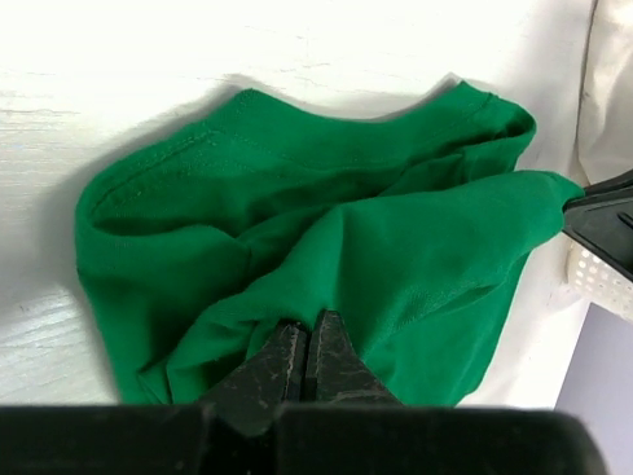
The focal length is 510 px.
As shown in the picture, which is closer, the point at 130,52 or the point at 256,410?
the point at 256,410

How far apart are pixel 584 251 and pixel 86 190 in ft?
1.525

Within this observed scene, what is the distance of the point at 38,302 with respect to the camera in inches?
5.53

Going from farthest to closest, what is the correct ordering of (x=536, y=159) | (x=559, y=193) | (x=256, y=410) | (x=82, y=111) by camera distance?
(x=536, y=159), (x=559, y=193), (x=82, y=111), (x=256, y=410)

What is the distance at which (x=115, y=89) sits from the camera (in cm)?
13.9

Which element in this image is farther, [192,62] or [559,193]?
[559,193]

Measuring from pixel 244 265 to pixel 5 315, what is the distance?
6.9 cm

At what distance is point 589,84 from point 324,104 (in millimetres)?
279

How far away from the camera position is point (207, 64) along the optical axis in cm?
15.6

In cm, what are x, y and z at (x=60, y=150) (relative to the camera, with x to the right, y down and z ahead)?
(-6.6, -2.2, 13.3)

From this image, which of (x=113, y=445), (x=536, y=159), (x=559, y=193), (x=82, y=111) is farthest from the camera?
(x=536, y=159)

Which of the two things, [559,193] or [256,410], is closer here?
[256,410]

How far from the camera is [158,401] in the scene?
0.166 metres

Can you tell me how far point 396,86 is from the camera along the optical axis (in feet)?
0.732

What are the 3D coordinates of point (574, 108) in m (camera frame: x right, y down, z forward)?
(0.197, -0.099, 0.385)

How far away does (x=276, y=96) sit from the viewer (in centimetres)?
17.8

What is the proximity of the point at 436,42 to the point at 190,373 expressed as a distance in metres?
0.180

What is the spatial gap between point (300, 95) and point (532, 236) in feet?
0.387

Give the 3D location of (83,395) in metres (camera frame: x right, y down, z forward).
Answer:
(-0.073, 0.050, 0.159)

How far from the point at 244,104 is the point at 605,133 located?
1.150 ft

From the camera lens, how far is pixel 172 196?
155mm

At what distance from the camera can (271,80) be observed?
17.5 cm

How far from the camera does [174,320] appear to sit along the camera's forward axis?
0.527ft
